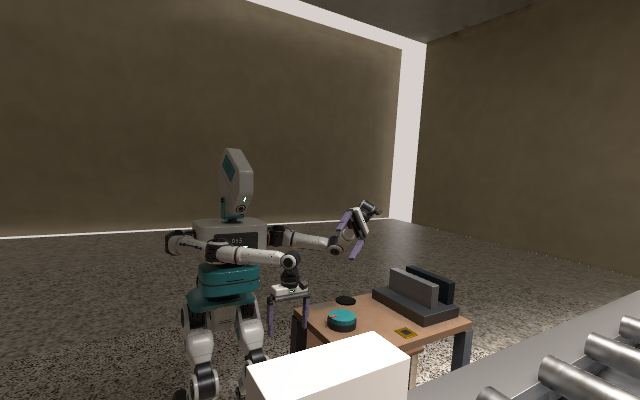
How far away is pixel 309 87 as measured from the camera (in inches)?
296.59

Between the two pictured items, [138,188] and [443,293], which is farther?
[138,188]

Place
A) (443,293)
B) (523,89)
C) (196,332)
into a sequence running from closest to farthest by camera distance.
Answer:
(443,293) < (196,332) < (523,89)

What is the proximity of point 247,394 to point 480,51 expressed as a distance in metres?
8.049

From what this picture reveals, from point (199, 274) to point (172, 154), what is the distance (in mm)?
5342

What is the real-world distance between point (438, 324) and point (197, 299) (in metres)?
1.138

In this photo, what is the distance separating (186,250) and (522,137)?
21.943 ft

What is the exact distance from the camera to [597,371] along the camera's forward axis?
40.26 inches

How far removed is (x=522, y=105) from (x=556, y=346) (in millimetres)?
6544

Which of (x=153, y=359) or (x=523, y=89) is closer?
(x=153, y=359)

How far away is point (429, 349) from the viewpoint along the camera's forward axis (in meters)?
2.590

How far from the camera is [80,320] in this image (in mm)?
2737

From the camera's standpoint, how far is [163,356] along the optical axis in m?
2.310

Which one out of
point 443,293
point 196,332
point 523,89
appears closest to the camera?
point 443,293

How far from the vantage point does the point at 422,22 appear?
7018mm

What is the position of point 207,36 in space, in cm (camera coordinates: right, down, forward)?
(-216.6, -314.7, 628.7)

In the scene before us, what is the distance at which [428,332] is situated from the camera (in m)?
1.200

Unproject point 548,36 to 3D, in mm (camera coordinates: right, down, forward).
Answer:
(4053, -2900, 5794)

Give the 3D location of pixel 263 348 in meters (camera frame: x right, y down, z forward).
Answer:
(-0.428, 1.126, 2.477)

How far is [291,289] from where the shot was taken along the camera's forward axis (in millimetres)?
1164

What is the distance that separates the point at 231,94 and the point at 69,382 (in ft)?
18.668

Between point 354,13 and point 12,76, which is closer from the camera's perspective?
point 12,76

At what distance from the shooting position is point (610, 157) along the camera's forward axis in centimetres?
507.5
